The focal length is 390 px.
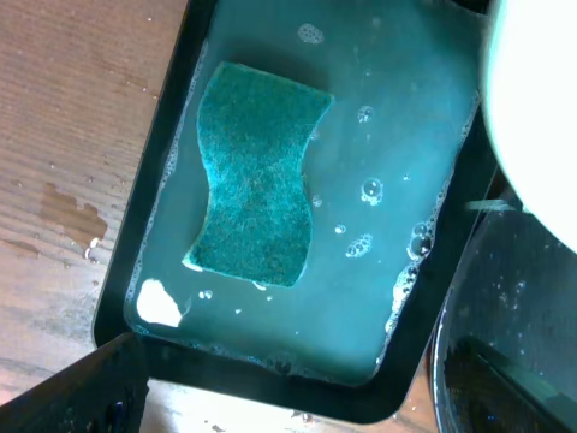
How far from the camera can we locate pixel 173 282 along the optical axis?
242mm

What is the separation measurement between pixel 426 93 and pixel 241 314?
0.597ft

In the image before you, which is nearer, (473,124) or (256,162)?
(256,162)

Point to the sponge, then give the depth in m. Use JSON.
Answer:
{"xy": [257, 175], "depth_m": 0.215}

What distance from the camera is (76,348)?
0.813 feet

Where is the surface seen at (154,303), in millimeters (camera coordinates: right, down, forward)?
(-83, 54, 243)

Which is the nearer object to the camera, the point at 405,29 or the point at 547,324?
the point at 405,29

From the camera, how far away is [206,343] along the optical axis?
25.2 centimetres

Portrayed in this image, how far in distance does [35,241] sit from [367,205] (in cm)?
20.2

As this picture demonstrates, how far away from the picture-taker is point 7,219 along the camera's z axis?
23.0 centimetres

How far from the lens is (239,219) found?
0.22 m

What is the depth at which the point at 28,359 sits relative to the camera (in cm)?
24.5

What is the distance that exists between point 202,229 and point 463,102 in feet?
0.59

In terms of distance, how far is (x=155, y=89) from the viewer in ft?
0.75

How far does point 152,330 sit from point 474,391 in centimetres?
20.8

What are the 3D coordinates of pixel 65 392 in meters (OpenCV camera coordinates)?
(-0.037, 0.029, 0.065)

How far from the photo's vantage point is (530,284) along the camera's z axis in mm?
274
